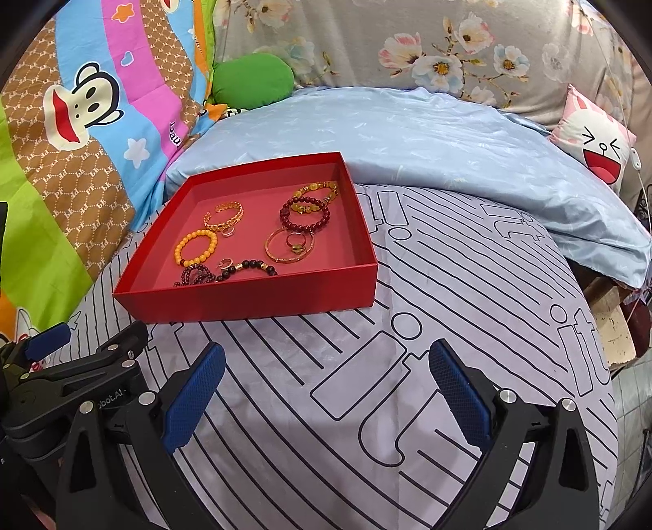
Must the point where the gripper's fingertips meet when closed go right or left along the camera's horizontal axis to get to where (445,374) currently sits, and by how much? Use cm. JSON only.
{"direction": "right", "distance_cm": 4.6}

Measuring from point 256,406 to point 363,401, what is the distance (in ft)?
0.246

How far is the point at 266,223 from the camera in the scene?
302 mm

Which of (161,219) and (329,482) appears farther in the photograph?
(161,219)

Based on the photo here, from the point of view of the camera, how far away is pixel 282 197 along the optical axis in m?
0.342

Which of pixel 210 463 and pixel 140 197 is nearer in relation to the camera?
pixel 210 463

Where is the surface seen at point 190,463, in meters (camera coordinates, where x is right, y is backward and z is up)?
(-0.099, -0.123, -0.136)

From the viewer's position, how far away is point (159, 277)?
252mm

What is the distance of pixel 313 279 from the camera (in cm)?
17.5

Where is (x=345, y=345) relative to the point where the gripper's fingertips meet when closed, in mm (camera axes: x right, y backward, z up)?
(13, -57, -17)

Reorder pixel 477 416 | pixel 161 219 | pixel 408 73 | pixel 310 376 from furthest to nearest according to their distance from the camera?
pixel 408 73 → pixel 161 219 → pixel 310 376 → pixel 477 416

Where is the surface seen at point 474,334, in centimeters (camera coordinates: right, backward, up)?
(12.2, -17.9, -5.0)

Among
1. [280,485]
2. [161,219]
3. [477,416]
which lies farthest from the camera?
[161,219]

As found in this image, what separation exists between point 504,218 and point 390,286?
0.224m

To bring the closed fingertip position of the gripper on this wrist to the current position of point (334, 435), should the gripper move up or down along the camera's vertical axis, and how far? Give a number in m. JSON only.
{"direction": "down", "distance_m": 0.068}

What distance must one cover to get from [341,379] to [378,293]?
83 mm

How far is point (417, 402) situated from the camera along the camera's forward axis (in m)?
0.151

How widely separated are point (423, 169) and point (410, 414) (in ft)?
1.052

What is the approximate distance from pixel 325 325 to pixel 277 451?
10.5 centimetres

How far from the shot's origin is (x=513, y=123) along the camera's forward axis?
65.0 centimetres

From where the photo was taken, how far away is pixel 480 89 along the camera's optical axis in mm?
702

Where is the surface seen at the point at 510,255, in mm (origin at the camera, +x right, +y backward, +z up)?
(215, -238, 23)

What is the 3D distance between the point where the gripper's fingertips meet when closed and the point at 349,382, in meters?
0.056

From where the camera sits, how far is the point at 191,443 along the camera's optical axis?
13.5cm

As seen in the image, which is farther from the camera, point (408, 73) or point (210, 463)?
point (408, 73)

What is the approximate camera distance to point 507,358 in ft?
0.523

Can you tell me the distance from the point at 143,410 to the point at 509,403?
11.1 cm
